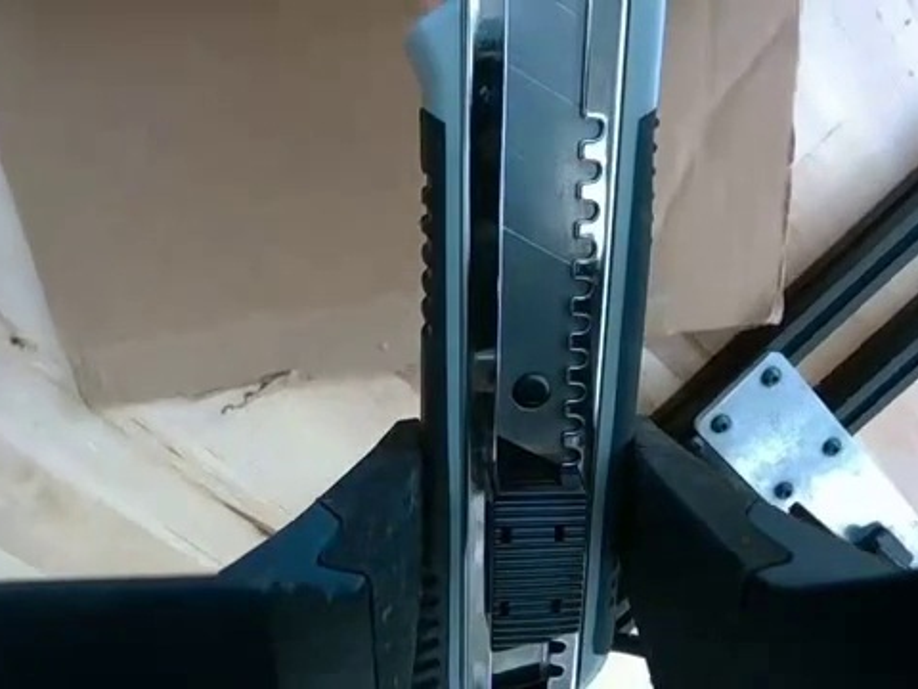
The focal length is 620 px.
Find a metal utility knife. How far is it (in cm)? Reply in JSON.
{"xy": [536, 67], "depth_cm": 7.8}
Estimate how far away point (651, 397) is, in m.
0.290
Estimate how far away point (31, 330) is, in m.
0.242
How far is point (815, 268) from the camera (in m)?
0.284
